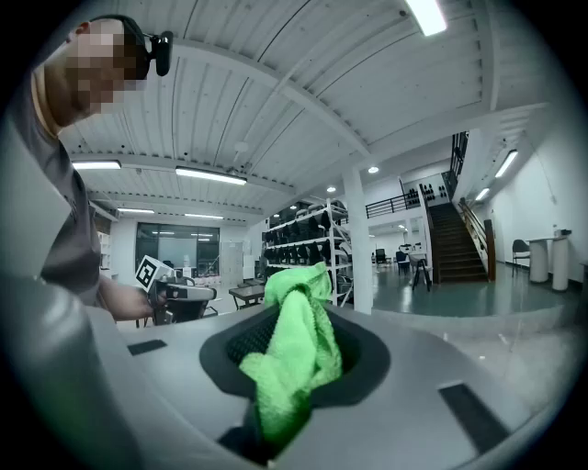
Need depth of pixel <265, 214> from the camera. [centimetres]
Maybe 456.1 cm.
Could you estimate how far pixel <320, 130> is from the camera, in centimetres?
Its depth is about 166.2 cm.
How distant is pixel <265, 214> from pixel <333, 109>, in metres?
About 3.682 m, straight-line.
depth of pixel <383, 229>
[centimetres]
It's roughly 676.8 cm from the lens.
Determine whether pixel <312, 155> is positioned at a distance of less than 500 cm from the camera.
Yes.
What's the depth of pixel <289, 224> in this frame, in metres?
It's 2.574 m away.
